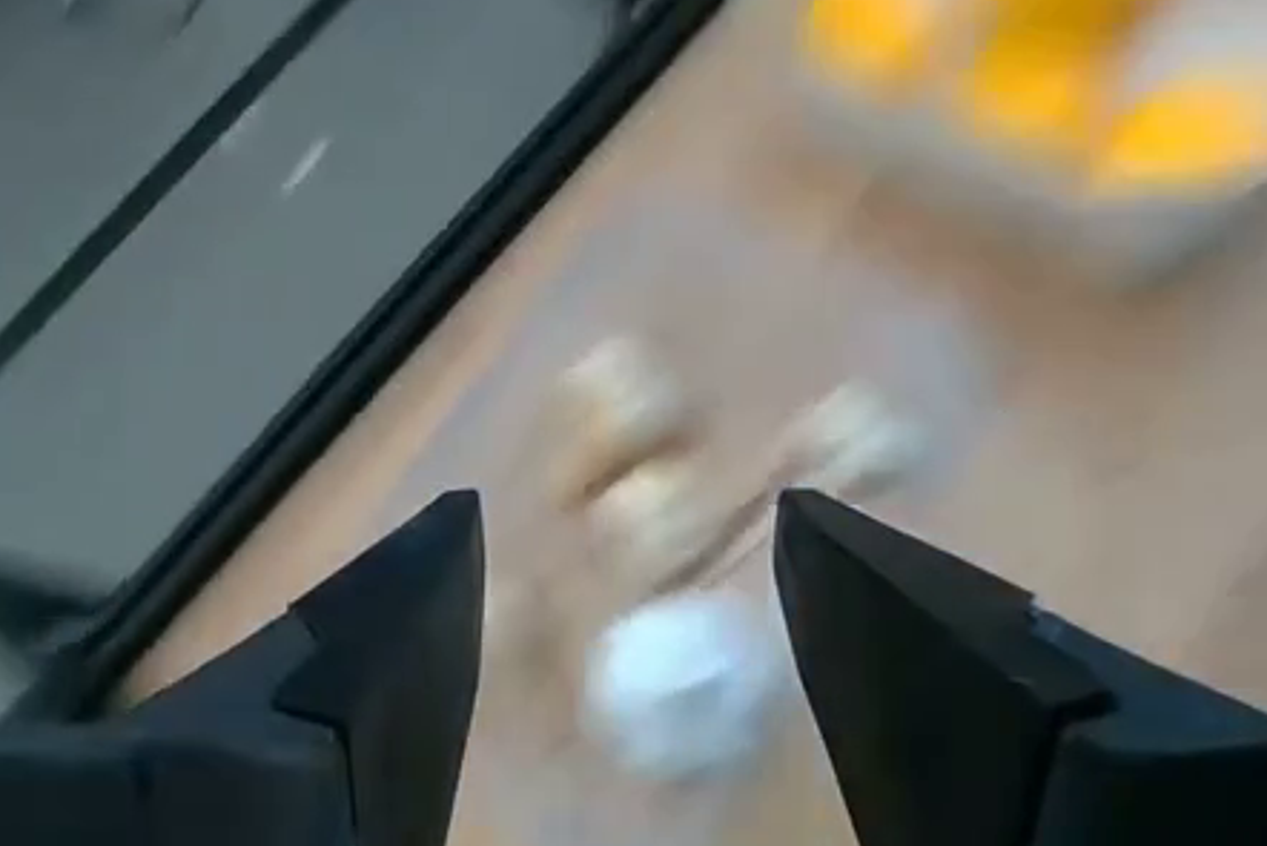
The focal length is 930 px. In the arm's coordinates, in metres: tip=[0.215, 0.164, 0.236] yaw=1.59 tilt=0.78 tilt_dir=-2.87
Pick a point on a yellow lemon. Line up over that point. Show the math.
Yellow lemon: at (872, 4)
Spot straight below the gripper: (746, 700)
Error right in the image ≈ 0.073 m
Error up in the image ≈ 0.248 m
Image right, in the arm's axes = (cos(yaw), sin(yaw)) = (cos(1.59), sin(1.59)) = (-0.019, 1.000)
Image up, in the arm's axes = (-sin(yaw), cos(yaw)) = (-1.000, -0.019)
Move = error right · image right + error up · image up = 0.073 · (-0.019, 1.000) + 0.248 · (-1.000, -0.019) = (-0.249, 0.068) m
Target = tip + move = (0.215, 0.164) + (-0.249, 0.068) = (-0.034, 0.232) m
Length of the move = √((-0.249)² + 0.068²) = 0.258 m
Lined up before the move (within 0.02 m)? 0.258 ≥ 0.02, so no
